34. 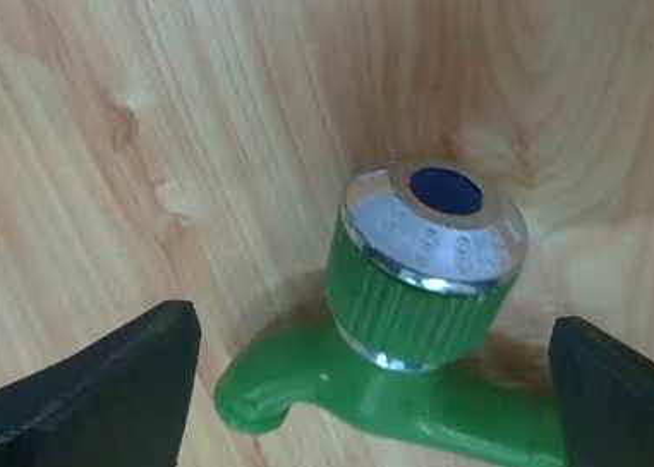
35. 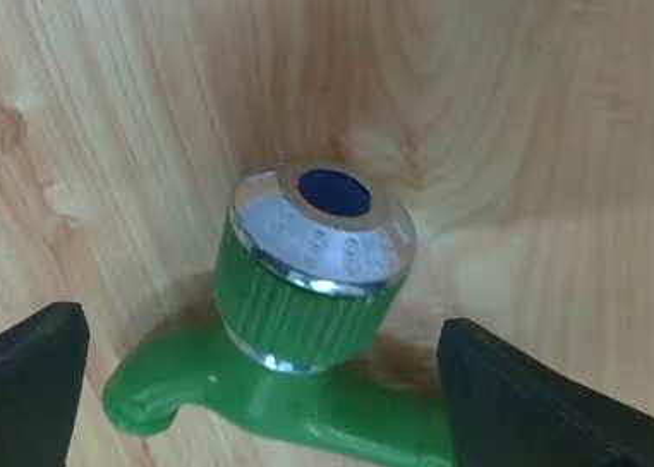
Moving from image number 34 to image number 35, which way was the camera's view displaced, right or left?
right

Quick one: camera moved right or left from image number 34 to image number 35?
right

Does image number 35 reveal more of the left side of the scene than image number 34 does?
no

